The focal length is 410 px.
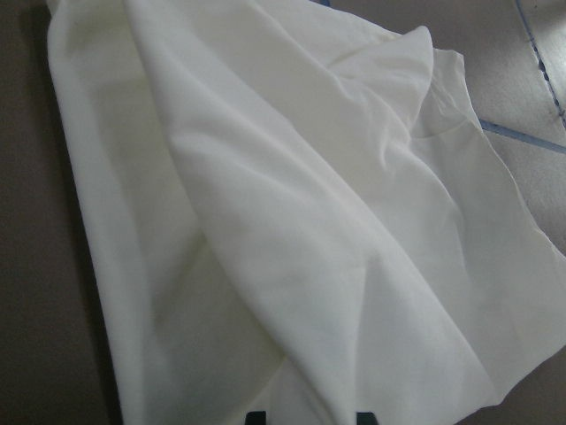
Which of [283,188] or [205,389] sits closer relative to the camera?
[205,389]

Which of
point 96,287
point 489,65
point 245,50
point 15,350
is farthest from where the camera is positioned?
point 489,65

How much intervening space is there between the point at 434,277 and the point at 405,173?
0.231 feet

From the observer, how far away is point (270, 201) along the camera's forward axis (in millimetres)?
176

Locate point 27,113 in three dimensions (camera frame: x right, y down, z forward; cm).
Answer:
(-10.0, -4.0, 16.0)

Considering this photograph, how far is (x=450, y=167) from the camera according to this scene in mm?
316

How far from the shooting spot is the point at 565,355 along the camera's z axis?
1.061ft

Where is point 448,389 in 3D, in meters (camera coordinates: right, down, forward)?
(0.092, 0.096, 0.228)

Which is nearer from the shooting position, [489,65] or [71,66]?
[71,66]

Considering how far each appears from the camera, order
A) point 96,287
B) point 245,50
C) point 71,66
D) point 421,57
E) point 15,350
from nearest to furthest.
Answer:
point 15,350, point 96,287, point 71,66, point 245,50, point 421,57

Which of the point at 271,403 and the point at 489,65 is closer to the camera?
the point at 271,403

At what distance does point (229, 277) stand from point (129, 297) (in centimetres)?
3.9

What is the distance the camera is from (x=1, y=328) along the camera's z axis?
0.438ft

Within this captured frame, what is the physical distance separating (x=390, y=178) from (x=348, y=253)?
8.9 centimetres

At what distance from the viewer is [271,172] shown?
0.183 m

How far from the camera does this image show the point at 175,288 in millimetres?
168

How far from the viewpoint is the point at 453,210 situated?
0.298m

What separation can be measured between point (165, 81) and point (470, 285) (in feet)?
0.778

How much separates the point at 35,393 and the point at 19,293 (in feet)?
0.109

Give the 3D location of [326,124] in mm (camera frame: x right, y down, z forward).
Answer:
(25, -52, 237)

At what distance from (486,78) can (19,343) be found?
45.8 cm

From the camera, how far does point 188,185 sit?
16.8 cm

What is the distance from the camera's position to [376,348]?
0.200 metres
